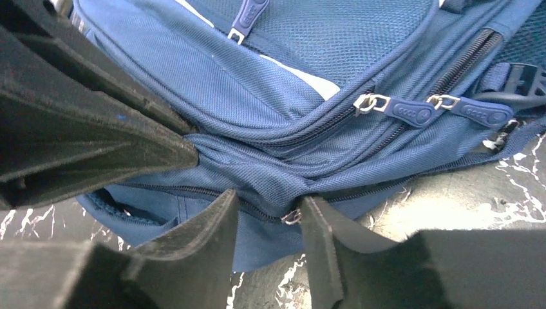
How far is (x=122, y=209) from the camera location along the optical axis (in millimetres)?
200

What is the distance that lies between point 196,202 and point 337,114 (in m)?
0.10

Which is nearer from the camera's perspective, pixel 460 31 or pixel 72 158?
pixel 72 158

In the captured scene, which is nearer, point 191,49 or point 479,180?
point 191,49

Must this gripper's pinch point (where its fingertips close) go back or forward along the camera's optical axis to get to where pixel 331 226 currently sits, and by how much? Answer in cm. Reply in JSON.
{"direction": "back", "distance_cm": 6.1}

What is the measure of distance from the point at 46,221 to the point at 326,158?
0.38 meters

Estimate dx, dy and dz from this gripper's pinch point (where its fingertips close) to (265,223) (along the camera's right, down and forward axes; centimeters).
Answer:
(0.3, 2.1, 1.3)

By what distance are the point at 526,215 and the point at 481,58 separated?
11.4 cm

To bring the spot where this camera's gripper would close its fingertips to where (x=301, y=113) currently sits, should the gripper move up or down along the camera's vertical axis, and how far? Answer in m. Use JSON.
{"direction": "up", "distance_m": 0.038}

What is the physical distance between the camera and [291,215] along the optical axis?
145 millimetres

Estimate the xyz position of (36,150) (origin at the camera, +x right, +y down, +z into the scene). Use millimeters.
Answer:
(-91, -2, 105)

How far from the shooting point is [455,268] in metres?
0.03

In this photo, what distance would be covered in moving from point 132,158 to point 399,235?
0.607 ft

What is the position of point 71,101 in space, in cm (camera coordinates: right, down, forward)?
(-6.8, -1.9, 9.3)

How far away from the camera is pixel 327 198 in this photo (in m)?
0.14

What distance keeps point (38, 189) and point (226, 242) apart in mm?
86

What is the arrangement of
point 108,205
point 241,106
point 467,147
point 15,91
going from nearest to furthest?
point 15,91 < point 241,106 < point 467,147 < point 108,205

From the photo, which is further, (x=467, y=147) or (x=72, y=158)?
(x=467, y=147)

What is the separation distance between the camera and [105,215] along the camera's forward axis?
19.0 cm

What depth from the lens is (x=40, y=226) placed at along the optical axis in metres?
0.34

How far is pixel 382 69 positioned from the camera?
0.422ft

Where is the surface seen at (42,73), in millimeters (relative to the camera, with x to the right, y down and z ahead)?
(-72, -26, 86)

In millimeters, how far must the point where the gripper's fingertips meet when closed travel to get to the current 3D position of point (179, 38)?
94

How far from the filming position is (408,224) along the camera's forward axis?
0.20 m

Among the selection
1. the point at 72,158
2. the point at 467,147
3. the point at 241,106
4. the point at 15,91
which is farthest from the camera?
the point at 467,147

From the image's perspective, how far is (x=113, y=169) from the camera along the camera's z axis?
13.3 centimetres

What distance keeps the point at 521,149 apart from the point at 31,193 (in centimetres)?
28.5
